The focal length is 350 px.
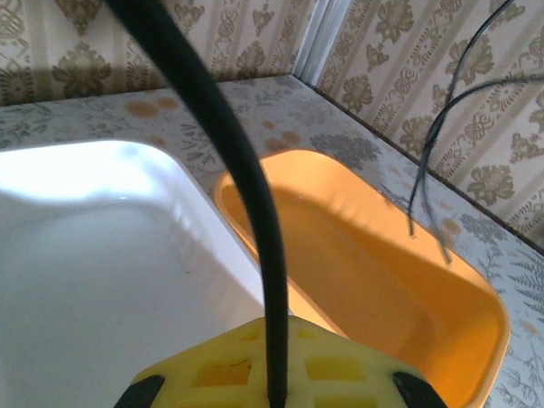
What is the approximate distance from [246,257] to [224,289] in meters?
0.04

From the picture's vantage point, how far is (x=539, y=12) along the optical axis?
45.6cm

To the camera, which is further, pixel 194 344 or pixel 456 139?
pixel 456 139

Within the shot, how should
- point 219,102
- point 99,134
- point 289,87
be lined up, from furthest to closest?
point 289,87
point 99,134
point 219,102

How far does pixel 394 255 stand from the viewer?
1.131ft

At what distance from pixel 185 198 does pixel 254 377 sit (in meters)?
0.22

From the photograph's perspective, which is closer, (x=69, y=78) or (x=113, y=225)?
(x=113, y=225)

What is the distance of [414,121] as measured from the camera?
60.9cm

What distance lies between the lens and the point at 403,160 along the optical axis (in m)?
0.56

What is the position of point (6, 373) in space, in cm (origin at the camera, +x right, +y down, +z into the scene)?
(-15.3, 9.8, 20.0)

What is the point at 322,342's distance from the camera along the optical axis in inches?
2.96

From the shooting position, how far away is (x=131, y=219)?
306mm

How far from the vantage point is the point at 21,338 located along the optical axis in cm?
21.5

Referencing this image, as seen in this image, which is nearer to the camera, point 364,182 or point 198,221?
point 198,221

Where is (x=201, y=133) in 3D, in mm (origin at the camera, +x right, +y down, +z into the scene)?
(-89, -89, 444)

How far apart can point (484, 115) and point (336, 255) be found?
1.207 ft

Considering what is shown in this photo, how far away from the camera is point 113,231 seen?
292 millimetres

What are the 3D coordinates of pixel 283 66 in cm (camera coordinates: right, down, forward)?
(2.3, -26.6, 67.8)

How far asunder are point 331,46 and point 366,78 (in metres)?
0.10

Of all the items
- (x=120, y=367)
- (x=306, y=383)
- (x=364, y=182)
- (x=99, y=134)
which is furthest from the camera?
(x=99, y=134)

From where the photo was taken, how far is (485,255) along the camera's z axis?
0.45m

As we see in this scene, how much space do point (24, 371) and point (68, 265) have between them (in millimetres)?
76

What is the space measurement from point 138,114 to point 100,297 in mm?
256
